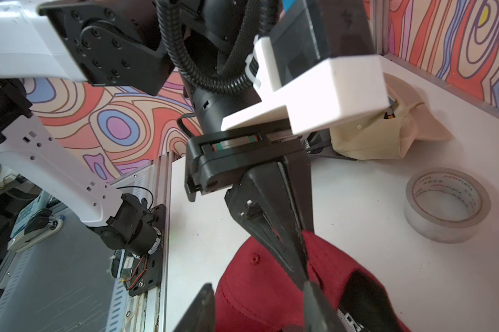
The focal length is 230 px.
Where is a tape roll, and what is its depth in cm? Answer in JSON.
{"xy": [449, 181], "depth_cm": 37.0}
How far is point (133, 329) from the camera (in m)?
0.424
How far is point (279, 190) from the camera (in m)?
0.145
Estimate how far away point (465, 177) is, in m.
0.347
